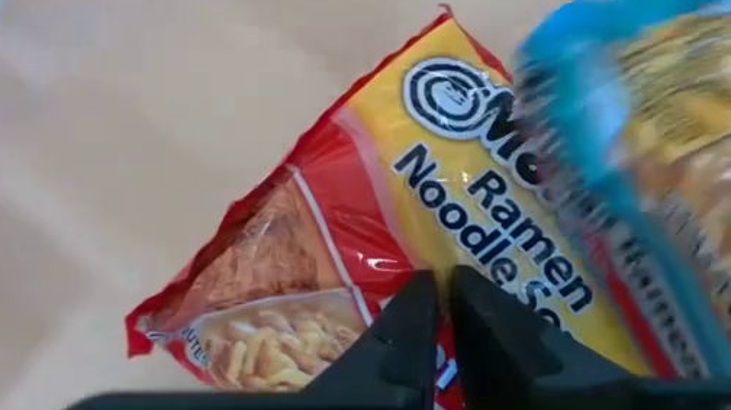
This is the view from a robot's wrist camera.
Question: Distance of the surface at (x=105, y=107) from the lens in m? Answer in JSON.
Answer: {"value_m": 0.143}

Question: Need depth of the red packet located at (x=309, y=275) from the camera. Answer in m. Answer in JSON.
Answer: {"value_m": 0.103}

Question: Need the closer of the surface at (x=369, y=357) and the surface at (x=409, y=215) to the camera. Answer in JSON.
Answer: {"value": "surface at (x=369, y=357)"}

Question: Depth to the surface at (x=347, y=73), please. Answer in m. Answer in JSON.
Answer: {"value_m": 0.138}

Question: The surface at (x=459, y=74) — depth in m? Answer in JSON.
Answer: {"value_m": 0.106}

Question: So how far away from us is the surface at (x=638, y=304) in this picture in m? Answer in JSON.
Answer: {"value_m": 0.090}

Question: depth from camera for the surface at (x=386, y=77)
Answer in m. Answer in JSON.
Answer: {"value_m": 0.109}

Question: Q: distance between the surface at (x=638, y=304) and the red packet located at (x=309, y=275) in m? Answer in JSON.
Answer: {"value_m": 0.068}

